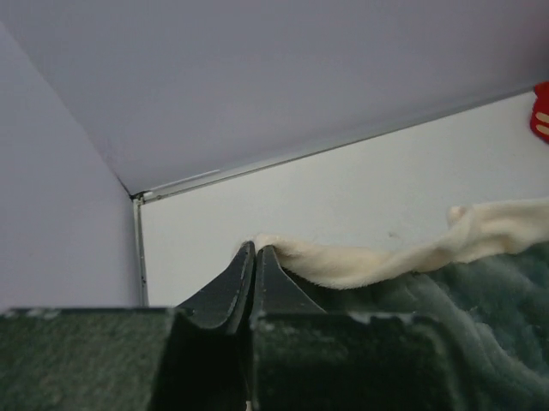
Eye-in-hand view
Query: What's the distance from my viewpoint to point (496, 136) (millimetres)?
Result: 762 millimetres
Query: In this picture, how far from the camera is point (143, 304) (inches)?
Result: 24.1 inches
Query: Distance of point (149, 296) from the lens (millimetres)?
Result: 617 millimetres
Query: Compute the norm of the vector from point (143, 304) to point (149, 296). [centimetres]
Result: 1.7 centimetres
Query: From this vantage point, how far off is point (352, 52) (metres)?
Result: 0.634 metres
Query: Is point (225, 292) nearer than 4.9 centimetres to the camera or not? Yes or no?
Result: no
